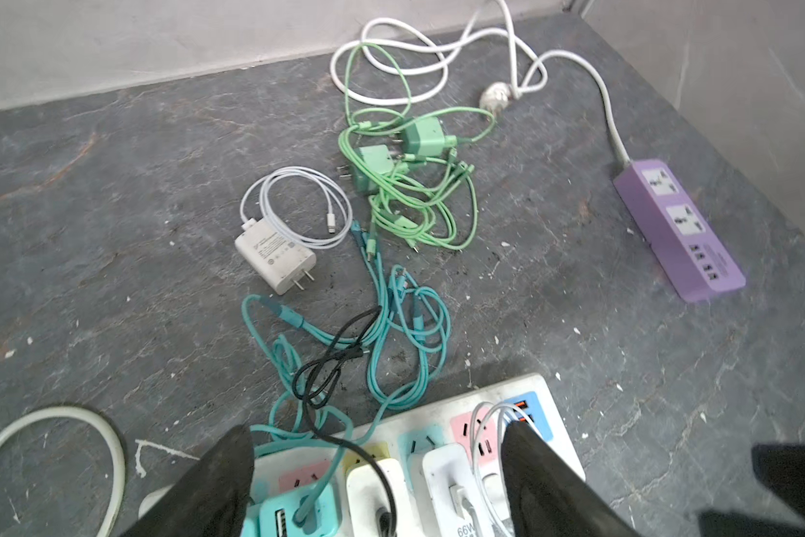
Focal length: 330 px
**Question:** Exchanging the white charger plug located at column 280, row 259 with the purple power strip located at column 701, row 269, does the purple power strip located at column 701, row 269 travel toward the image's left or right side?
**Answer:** Left.

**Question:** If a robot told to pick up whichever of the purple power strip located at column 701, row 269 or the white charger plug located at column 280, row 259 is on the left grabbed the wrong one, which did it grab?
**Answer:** The purple power strip.

